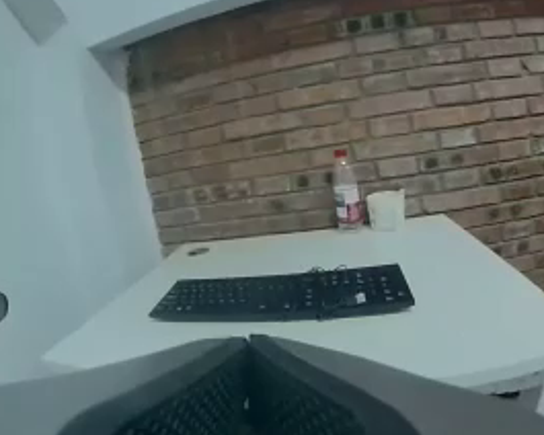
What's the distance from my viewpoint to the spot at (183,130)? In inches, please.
roughly 35.6 in
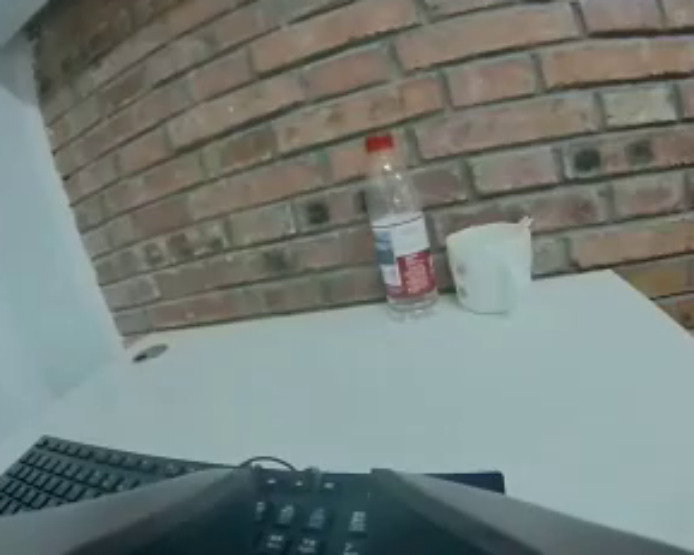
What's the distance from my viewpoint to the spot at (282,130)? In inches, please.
roughly 19.2 in
